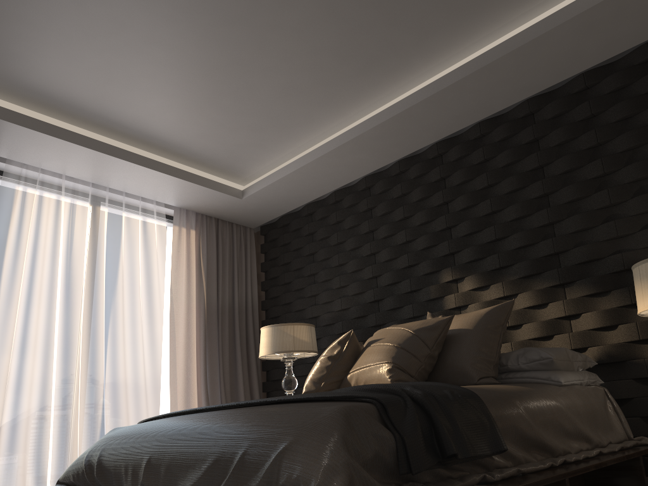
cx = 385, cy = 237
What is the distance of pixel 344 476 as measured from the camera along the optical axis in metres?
1.50

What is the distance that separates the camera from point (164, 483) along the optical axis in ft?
6.62

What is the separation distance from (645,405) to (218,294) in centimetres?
383

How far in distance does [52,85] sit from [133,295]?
1826 millimetres

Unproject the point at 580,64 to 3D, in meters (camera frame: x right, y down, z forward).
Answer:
(1.22, -1.08, 3.48)

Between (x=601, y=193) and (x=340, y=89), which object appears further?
(x=340, y=89)

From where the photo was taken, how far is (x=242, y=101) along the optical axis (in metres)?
3.91

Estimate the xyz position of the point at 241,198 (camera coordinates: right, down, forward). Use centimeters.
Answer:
(-133, -36, 514)

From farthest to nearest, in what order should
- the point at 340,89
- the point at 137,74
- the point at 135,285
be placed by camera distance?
the point at 135,285
the point at 340,89
the point at 137,74

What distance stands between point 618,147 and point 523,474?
80.8 inches

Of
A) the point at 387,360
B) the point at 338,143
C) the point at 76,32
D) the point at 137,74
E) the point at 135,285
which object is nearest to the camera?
the point at 387,360

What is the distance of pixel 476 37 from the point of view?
343 centimetres

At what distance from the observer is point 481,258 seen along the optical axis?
388 centimetres

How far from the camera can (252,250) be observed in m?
5.87

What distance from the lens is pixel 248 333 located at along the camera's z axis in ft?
18.1

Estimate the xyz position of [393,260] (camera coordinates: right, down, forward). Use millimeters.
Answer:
(70, 185, 4484)

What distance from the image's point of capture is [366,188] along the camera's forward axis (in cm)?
485

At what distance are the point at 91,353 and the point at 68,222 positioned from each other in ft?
3.42

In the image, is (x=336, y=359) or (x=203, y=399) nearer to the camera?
(x=336, y=359)

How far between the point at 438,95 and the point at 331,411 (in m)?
2.53

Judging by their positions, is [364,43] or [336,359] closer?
[336,359]

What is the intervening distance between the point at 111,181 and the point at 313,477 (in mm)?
3856

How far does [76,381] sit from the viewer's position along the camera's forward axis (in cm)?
407
